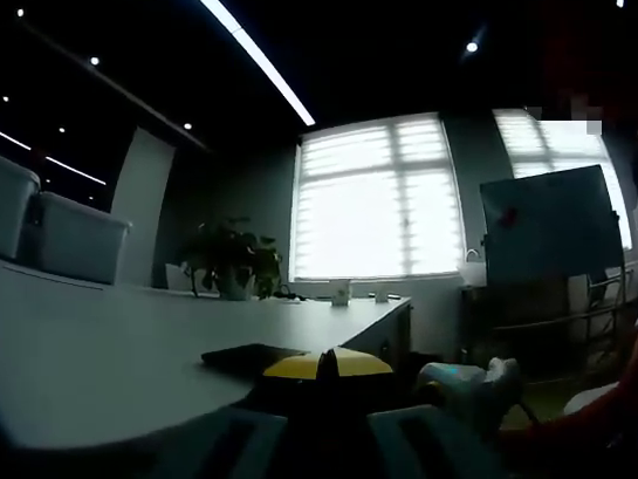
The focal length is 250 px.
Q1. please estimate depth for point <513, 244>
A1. Roughly 1.04 m

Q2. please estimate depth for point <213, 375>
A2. Roughly 0.10 m

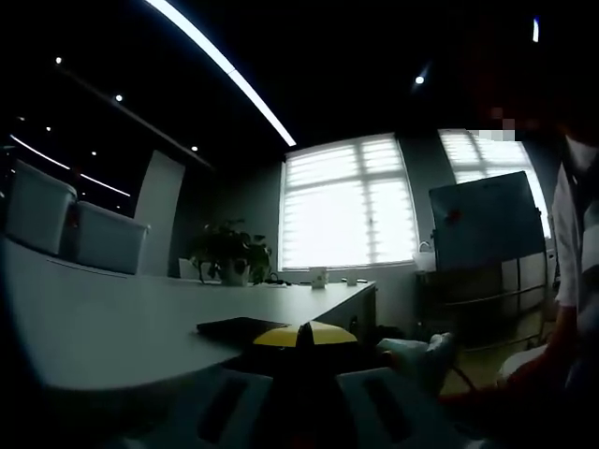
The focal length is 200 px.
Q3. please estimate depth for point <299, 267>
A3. Roughly 2.36 m

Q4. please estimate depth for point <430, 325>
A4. Roughly 1.31 m

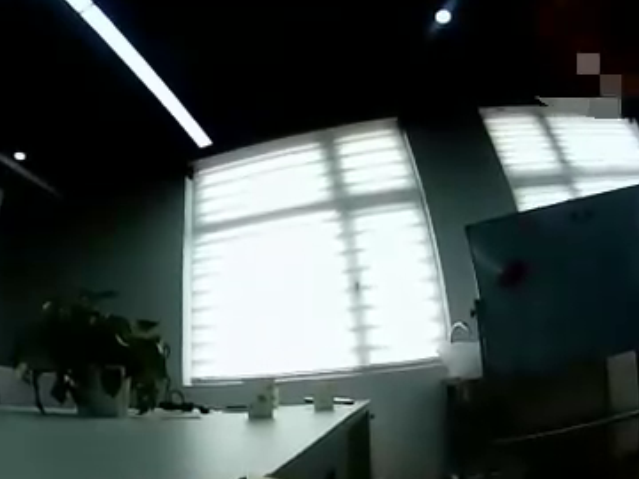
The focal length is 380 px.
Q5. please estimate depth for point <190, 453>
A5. Roughly 0.26 m

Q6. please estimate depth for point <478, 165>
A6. Roughly 2.46 m

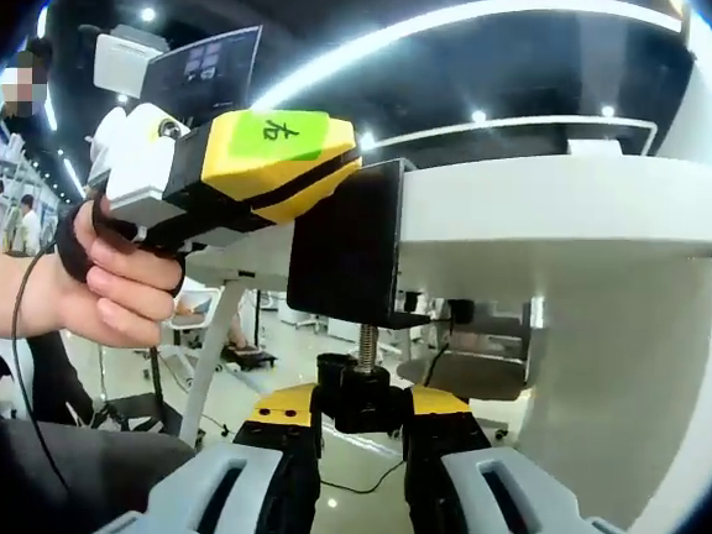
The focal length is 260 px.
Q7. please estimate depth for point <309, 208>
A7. Roughly 0.10 m

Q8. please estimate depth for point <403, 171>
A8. Roughly 0.08 m

